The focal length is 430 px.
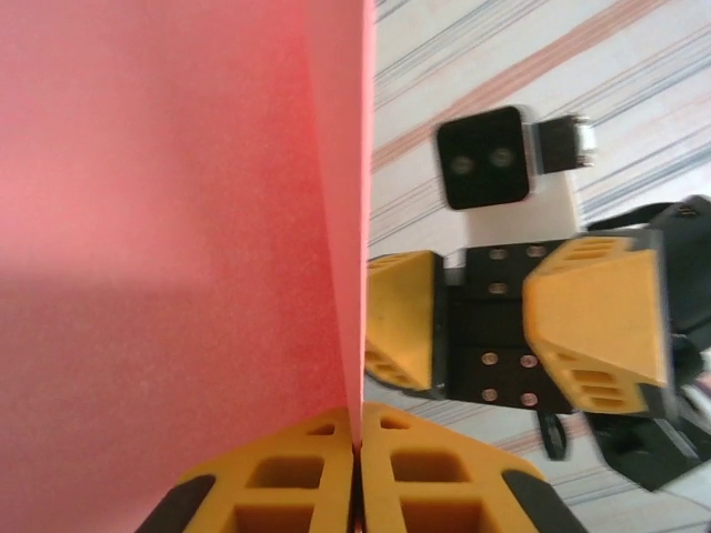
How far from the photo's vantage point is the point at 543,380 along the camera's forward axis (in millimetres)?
172

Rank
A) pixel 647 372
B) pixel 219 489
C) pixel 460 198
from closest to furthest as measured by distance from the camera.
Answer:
pixel 219 489 → pixel 647 372 → pixel 460 198

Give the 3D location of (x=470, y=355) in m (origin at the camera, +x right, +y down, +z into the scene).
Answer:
(0.052, 0.040, 0.189)

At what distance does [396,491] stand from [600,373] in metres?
0.082

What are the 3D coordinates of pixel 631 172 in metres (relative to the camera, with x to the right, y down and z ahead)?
(0.400, -0.130, 0.611)

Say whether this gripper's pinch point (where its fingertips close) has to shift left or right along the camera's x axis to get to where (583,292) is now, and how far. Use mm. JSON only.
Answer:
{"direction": "right", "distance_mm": 57}

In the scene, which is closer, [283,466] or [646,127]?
[283,466]

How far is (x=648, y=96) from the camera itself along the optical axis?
1.938 feet

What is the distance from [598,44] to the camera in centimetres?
60.0

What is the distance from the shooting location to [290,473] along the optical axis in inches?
2.86

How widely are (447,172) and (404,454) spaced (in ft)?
0.513

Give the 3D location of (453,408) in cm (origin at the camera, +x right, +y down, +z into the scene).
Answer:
(17.5, 24.6, 73.6)

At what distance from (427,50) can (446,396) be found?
2.043 feet

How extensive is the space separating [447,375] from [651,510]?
24.83 inches

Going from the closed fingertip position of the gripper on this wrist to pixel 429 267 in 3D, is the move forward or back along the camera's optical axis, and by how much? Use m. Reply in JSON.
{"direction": "forward", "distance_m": 0.093}

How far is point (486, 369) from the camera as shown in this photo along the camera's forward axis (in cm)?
18.5

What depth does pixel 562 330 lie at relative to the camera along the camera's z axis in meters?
0.106

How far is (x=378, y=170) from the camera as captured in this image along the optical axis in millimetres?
716

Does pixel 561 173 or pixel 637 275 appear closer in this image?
pixel 637 275

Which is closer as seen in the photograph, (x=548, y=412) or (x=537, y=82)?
(x=548, y=412)

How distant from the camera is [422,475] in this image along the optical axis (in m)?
0.073

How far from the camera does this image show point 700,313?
0.669 ft

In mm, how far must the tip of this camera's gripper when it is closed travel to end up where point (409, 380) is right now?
82

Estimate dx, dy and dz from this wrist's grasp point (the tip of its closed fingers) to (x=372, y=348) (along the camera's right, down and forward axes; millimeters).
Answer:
(7, -5, 58)

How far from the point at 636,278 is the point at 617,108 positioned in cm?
62.0

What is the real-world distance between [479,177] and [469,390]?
0.095 metres

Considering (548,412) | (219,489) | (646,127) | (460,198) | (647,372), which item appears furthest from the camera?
(646,127)
